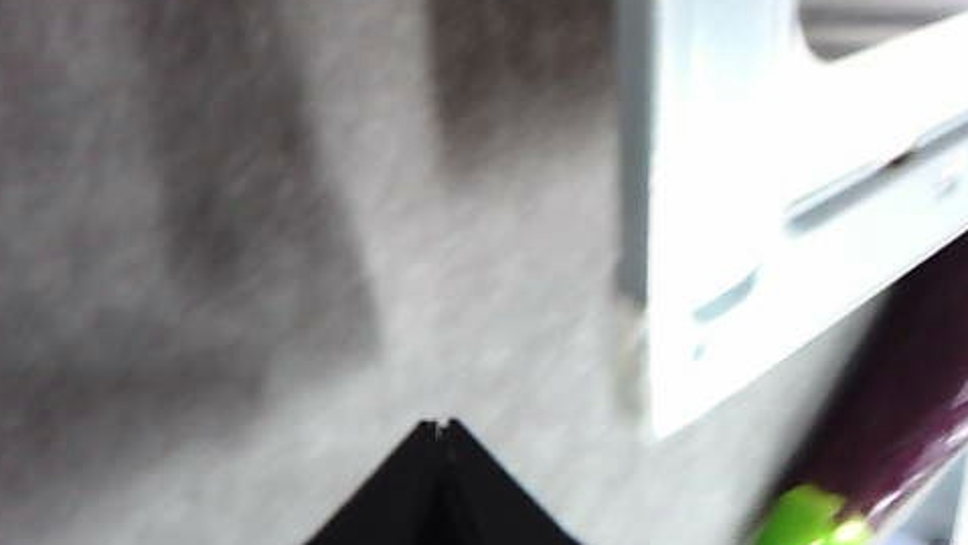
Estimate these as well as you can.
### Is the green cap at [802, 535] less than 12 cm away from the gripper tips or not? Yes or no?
no

